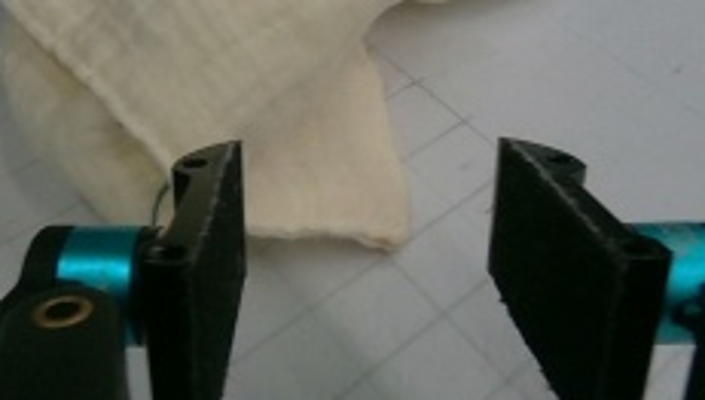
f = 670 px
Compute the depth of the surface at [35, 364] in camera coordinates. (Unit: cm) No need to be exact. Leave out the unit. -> 6
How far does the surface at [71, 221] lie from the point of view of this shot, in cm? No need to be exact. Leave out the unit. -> 16
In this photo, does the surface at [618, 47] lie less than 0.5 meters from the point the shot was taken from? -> yes
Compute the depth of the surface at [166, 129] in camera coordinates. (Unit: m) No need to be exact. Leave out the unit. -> 0.13
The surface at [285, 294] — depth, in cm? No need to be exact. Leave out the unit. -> 15
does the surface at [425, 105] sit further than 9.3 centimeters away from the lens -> yes
